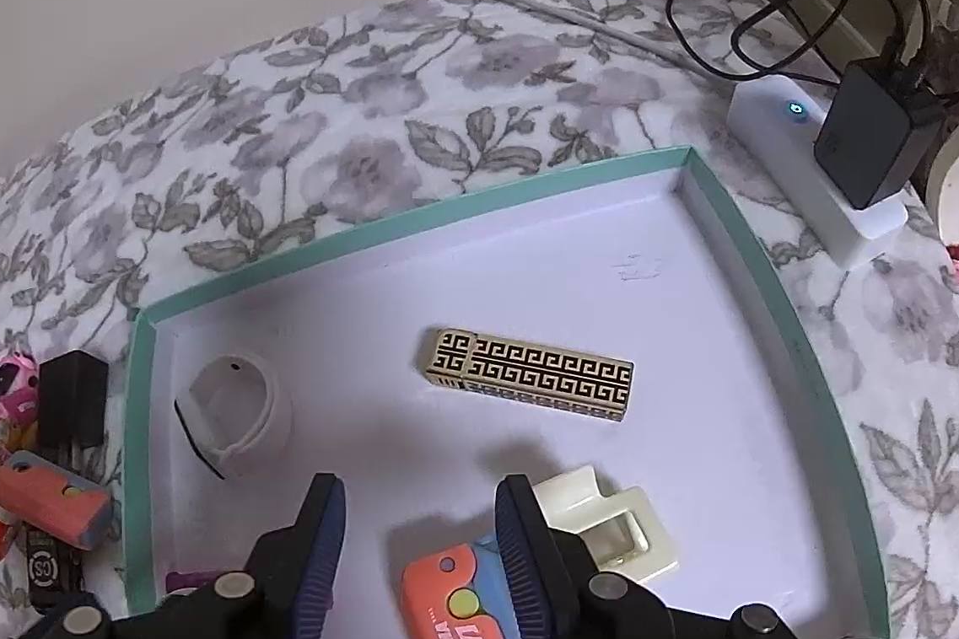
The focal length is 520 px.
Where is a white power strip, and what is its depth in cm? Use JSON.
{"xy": [812, 175], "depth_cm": 18.8}
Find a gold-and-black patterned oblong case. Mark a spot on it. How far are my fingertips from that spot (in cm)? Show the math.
Where the fingertips would meet: at (419, 495), depth ≈ 12.9 cm
Gold-and-black patterned oblong case: at (530, 375), depth ≈ 19.4 cm
Ahead = object depth - fingertip depth = 19.4 - 12.9 = 6.5 cm
Right of the fingertips ≈ 4.3 cm
Down from the fingertips ≈ -2.8 cm
Distance = √(ahead² + right² + down²) = √(6.5² + 4.3² + (-2.8)²) = 8.3 cm
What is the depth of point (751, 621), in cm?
6.2
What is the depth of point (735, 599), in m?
0.15
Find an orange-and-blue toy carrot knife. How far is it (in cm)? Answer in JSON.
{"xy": [473, 635], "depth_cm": 15.5}
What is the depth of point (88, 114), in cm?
43.6
